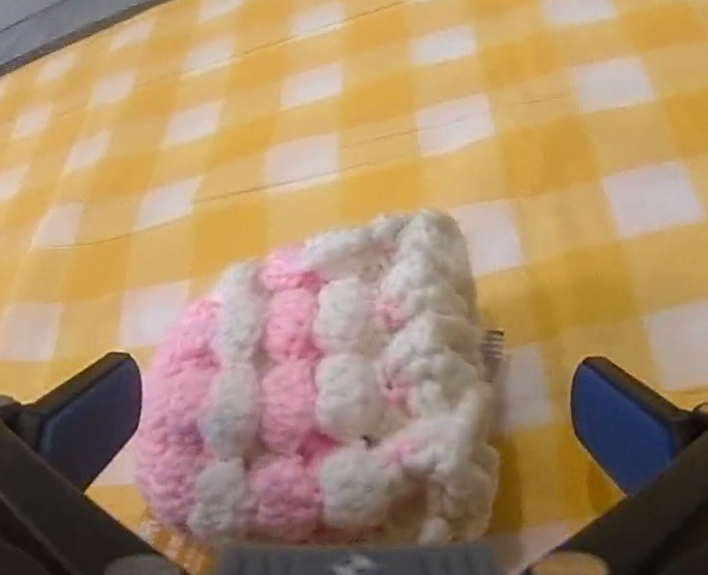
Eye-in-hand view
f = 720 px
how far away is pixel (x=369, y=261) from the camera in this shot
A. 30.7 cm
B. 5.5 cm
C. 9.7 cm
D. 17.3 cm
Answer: D
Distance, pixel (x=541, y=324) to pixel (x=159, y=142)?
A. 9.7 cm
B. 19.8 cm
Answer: B
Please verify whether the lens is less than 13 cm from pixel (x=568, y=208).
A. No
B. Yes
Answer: A
